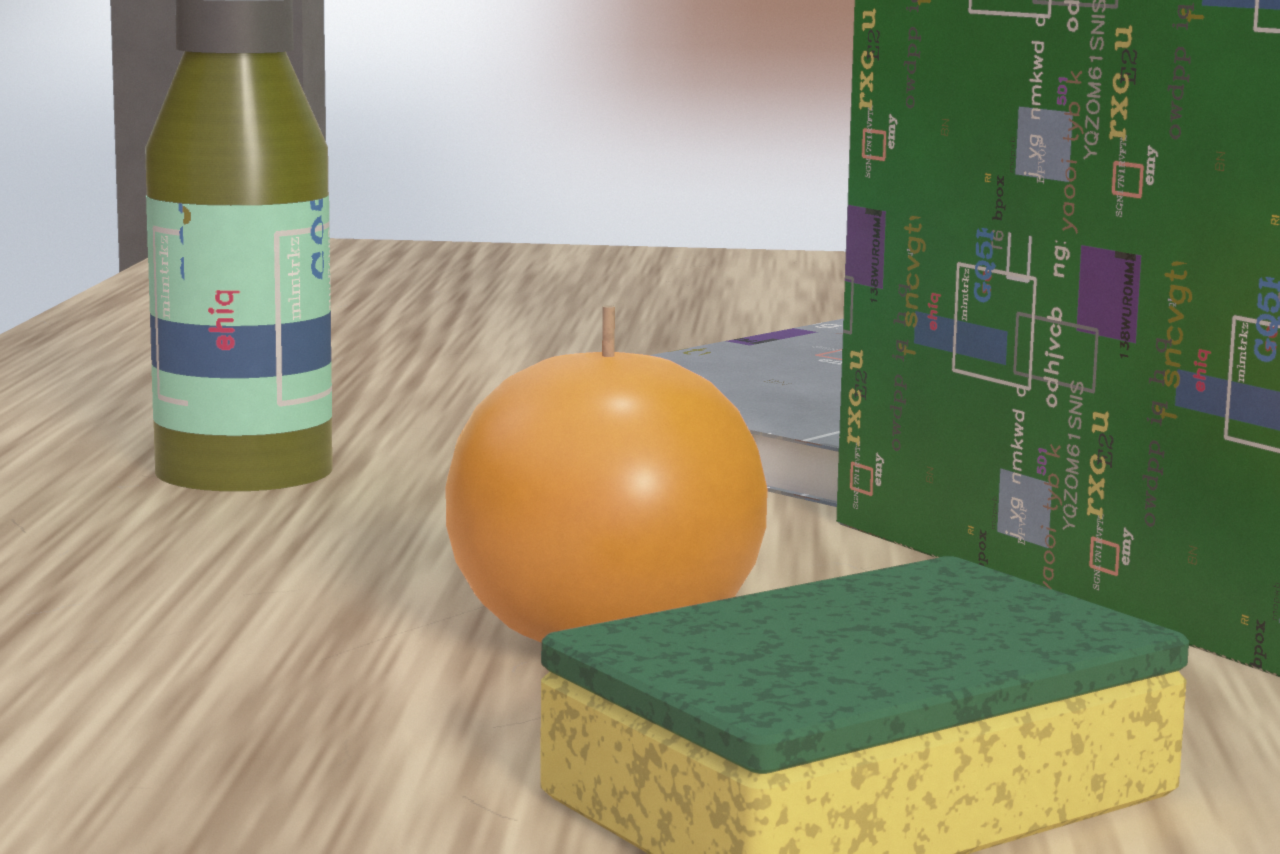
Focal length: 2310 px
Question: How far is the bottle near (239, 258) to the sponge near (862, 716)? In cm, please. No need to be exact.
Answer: Approximately 28 cm

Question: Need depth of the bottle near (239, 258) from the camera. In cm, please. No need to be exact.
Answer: Approximately 59 cm

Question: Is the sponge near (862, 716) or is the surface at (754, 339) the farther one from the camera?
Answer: The surface at (754, 339)

